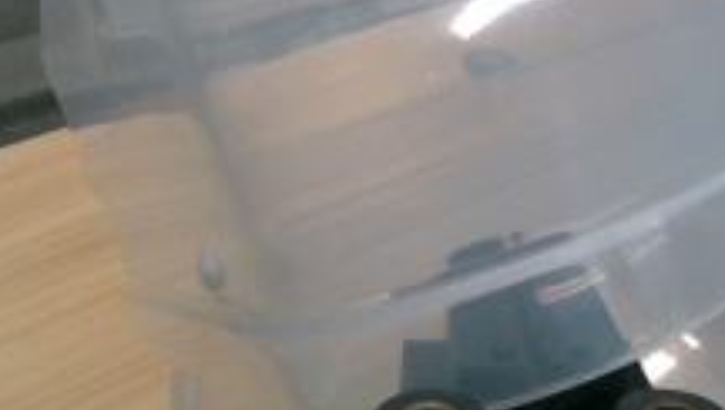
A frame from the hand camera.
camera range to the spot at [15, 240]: 39 centimeters
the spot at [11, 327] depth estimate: 35 centimeters
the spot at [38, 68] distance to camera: 154 centimeters
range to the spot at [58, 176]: 43 centimeters
